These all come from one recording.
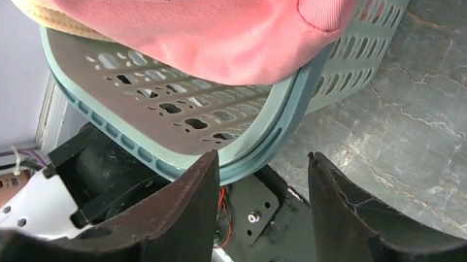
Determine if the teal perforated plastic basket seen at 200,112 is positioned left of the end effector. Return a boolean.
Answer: true
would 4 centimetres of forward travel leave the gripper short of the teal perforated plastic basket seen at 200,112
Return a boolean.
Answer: true
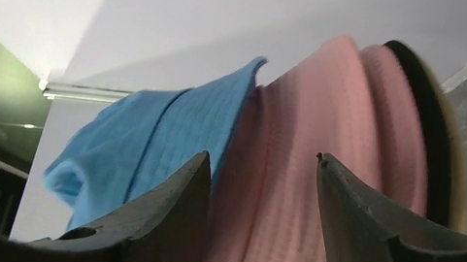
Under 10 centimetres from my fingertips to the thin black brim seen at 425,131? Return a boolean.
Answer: true
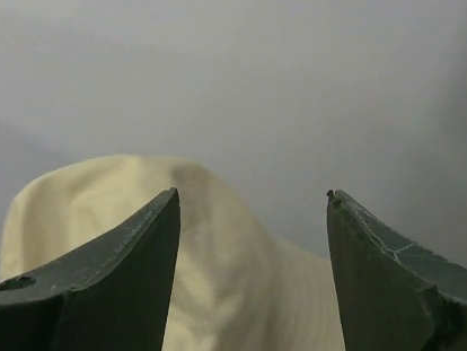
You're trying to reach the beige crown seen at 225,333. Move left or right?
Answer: left
